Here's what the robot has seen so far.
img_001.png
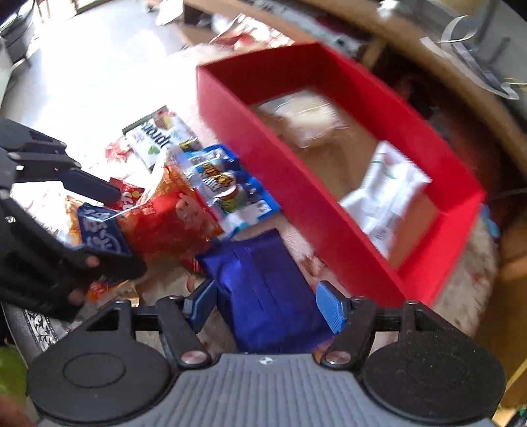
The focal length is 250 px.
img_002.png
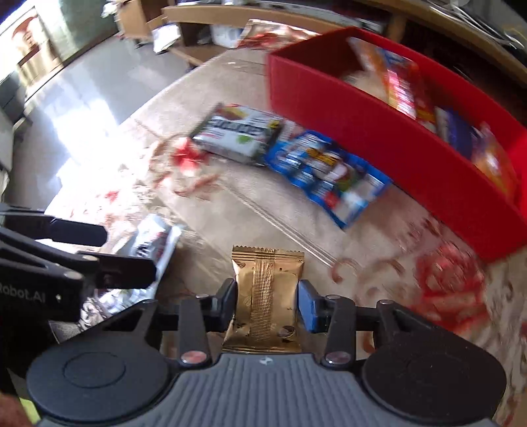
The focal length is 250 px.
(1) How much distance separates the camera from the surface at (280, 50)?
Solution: Maybe 18.9 centimetres.
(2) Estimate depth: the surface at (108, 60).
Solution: Its depth is about 122.2 centimetres.
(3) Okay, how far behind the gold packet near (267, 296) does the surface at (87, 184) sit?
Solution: 8.1 centimetres behind.
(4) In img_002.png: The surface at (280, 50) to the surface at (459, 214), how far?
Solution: 21.8 centimetres or so.
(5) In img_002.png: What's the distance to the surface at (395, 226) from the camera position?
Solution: It's 18.1 centimetres away.
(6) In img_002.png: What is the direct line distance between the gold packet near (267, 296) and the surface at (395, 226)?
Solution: Somewhere around 12.1 centimetres.
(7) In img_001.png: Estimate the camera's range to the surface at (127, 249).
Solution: About 14.3 centimetres.
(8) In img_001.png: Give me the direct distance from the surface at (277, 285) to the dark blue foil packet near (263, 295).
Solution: ~1.4 centimetres
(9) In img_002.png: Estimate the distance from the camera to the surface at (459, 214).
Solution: It's roughly 15.6 centimetres from the lens.
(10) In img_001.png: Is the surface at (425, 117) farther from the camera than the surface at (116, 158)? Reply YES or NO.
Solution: YES
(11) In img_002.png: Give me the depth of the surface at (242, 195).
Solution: Around 19.8 centimetres.
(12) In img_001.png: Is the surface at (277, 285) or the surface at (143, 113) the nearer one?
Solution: the surface at (277, 285)
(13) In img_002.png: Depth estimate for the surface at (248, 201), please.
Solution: Somewhere near 19.6 centimetres.
